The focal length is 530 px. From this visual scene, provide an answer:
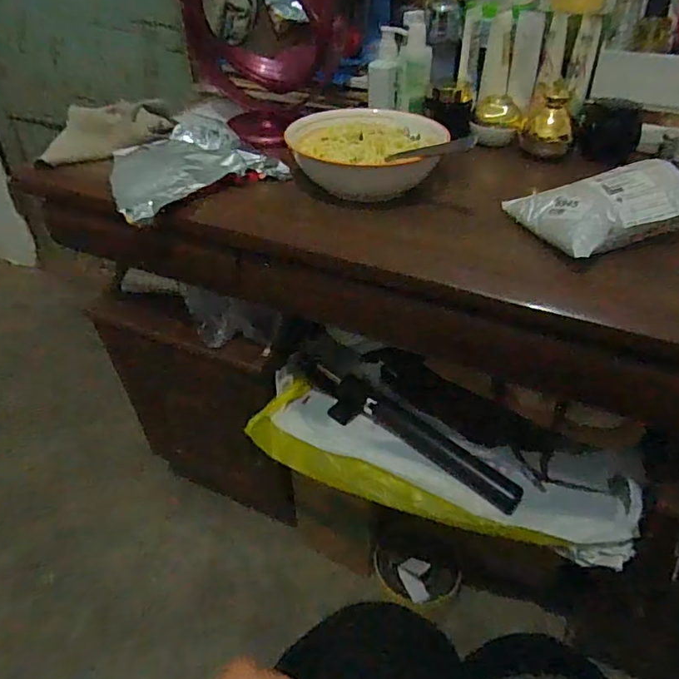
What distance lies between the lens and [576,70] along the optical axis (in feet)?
2.087

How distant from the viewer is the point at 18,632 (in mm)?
929

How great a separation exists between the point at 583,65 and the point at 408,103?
0.225 meters

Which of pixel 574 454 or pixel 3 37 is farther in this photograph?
pixel 3 37

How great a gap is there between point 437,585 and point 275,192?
661mm

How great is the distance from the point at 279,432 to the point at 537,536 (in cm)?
34.3

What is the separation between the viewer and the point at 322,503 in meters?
0.968

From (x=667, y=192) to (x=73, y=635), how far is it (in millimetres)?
1066

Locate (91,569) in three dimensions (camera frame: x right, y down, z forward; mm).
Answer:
(-429, 398, 990)

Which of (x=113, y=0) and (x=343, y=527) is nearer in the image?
(x=343, y=527)

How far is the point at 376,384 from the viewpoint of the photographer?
0.750 meters

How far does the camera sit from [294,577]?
94.8cm

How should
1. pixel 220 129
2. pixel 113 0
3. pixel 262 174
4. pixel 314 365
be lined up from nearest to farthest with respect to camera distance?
pixel 262 174 < pixel 220 129 < pixel 314 365 < pixel 113 0

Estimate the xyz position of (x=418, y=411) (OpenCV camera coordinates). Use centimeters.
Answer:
(10.8, 9.6, 72.7)

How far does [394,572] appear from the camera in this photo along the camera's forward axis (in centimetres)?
87.3

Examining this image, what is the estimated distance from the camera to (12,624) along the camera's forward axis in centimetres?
93.7

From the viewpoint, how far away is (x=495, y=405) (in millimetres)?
678

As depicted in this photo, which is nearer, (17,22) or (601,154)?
(601,154)

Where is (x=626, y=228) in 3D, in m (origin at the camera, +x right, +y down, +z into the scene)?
(0.258, -0.100, 0.459)

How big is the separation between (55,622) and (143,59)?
107.5cm

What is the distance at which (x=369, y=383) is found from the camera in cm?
75.2

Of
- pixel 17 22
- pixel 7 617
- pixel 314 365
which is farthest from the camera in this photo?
pixel 17 22

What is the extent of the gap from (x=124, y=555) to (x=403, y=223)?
2.624 feet
